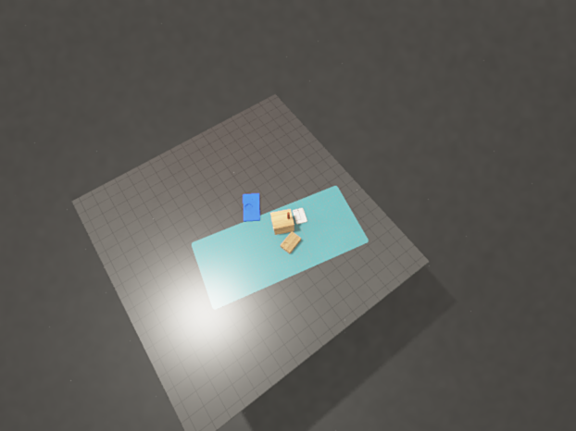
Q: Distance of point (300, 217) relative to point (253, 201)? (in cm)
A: 19.6
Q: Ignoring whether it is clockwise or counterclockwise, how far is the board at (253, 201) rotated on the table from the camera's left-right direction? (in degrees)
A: 86
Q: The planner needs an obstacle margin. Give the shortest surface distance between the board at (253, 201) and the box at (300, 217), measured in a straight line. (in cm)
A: 12.7
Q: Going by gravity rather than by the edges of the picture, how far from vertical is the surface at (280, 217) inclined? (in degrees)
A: 90
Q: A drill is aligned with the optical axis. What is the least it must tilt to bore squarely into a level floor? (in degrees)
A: 25
